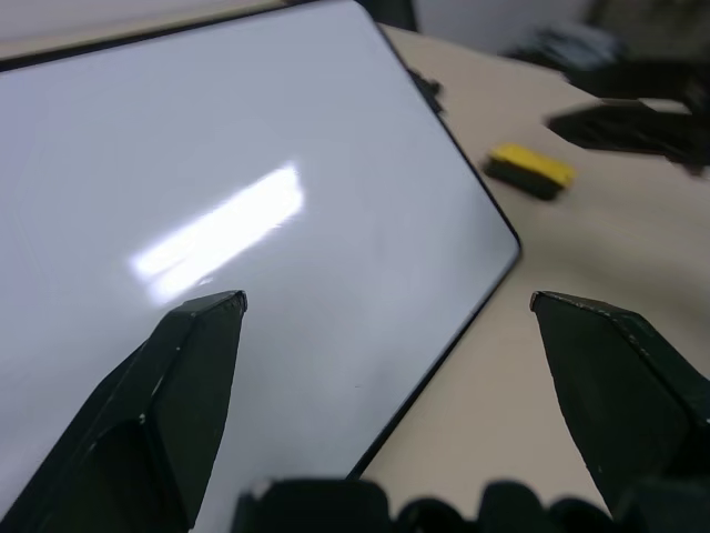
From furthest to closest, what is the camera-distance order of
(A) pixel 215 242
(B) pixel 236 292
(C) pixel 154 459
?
(A) pixel 215 242
(B) pixel 236 292
(C) pixel 154 459

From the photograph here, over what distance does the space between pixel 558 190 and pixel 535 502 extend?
1.168ft

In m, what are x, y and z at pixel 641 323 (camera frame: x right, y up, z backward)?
(0.049, -0.010, -0.074)

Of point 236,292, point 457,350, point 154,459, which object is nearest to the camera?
point 154,459

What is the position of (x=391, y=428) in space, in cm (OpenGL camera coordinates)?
(1.8, -7.9, -21.6)

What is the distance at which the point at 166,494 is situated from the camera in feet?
0.212

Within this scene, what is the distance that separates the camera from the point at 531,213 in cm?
36.2

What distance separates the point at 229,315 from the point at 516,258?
270mm

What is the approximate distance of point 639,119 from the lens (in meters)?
0.238

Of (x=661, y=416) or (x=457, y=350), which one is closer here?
(x=661, y=416)

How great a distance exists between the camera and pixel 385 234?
0.250m

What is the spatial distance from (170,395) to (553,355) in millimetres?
78

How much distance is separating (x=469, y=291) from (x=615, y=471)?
0.209 metres

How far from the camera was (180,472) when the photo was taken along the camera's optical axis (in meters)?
0.066

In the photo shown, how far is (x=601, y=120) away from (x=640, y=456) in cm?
23.5

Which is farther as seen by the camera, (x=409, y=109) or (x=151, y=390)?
(x=409, y=109)

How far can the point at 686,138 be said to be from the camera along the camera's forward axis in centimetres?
23.3

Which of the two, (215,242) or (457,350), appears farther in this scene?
(457,350)

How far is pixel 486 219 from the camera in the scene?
1.014ft

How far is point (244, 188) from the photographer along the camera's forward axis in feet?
0.678

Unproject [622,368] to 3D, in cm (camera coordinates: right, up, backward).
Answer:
(4.4, -1.7, -7.2)

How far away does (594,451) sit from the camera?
7.9cm

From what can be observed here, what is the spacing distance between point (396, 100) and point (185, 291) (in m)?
0.188
